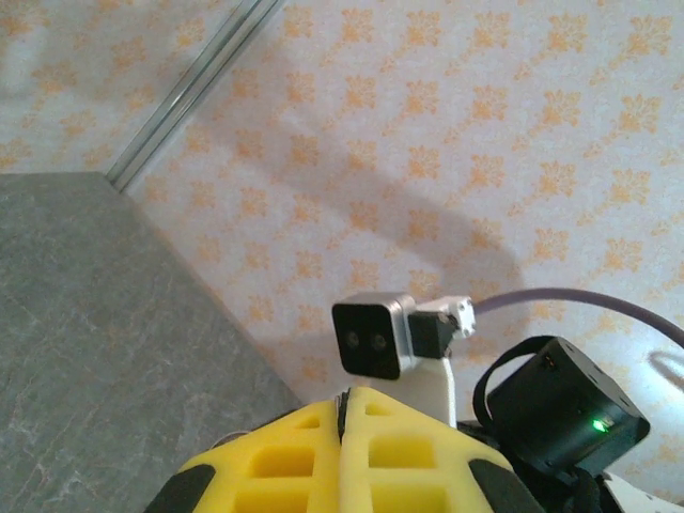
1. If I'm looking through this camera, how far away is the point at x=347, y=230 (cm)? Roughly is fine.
About 68 cm from the camera.
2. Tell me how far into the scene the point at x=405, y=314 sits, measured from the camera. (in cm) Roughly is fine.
21 cm.
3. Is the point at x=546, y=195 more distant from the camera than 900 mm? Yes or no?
No
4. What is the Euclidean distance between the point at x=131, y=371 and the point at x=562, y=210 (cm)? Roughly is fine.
approx 61 cm
